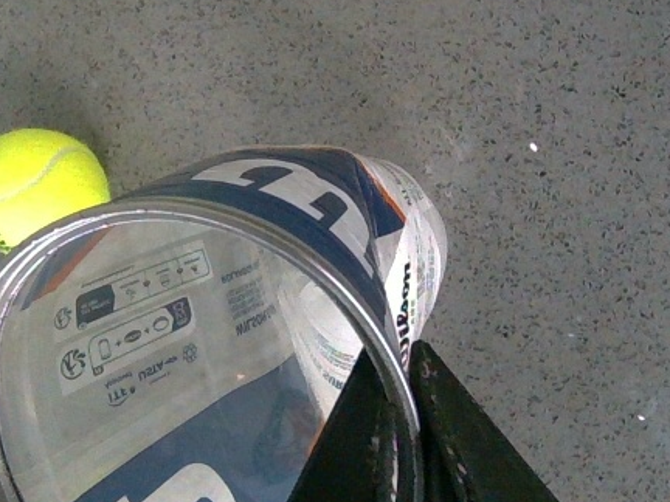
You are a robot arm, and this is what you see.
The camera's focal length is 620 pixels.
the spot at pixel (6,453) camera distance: 0.100 m.
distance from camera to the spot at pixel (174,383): 0.132 m.
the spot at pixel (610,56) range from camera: 0.264 m.
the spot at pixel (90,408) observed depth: 0.114 m.
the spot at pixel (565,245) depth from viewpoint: 0.284 m.
